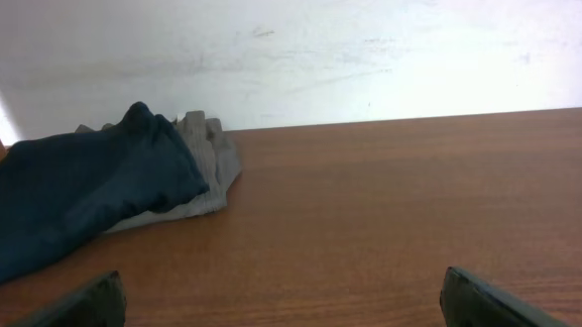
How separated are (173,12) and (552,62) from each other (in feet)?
2.128

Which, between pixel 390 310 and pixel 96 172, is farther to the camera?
pixel 96 172

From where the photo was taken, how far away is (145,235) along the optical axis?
0.378 meters

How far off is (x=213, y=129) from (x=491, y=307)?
53.6 centimetres

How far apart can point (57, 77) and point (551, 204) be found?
0.769 meters

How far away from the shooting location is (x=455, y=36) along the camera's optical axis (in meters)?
0.554

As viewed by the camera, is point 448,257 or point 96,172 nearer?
point 448,257

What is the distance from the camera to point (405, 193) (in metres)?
0.417

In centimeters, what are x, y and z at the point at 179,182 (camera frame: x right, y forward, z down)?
(-13.3, 38.7, 2.2)

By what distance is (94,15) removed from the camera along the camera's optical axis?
1.736 feet

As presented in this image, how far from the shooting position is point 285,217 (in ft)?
1.285

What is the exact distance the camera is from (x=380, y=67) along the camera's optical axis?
1.893 ft

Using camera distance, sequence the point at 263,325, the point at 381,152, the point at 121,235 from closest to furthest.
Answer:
1. the point at 263,325
2. the point at 121,235
3. the point at 381,152

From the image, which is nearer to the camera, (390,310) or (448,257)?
(390,310)

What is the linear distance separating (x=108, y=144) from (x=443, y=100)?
1.855 feet

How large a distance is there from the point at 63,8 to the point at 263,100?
35.5cm

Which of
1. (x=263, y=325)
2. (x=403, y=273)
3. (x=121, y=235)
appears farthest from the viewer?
(x=121, y=235)

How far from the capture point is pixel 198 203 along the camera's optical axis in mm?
393

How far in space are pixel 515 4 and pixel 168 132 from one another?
1.911 feet

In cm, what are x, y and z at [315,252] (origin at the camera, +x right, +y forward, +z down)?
(2.5, 33.7, 9.2)

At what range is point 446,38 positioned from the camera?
55.5cm

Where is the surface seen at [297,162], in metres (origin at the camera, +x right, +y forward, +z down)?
(0.009, 0.503, -0.001)

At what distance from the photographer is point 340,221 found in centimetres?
37.8
